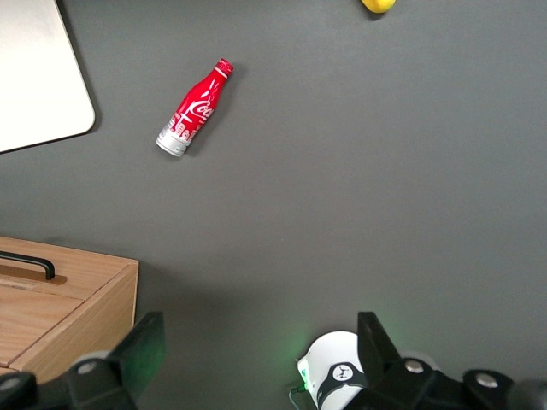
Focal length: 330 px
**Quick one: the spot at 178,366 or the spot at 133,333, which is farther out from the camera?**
The spot at 178,366.

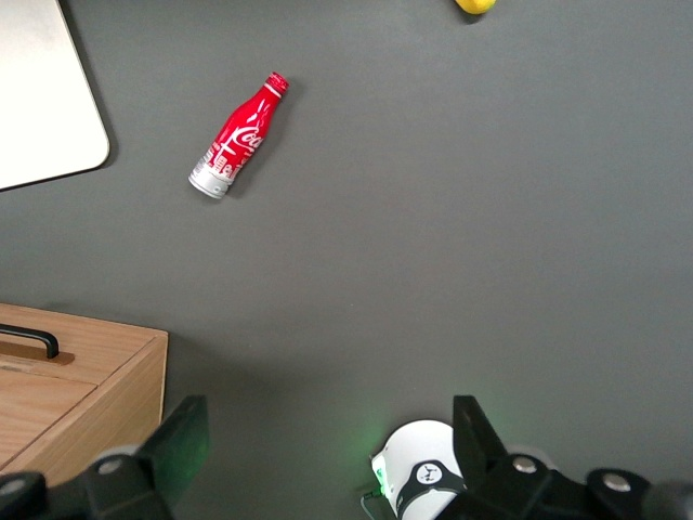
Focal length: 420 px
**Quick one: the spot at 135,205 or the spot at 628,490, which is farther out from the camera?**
The spot at 135,205.

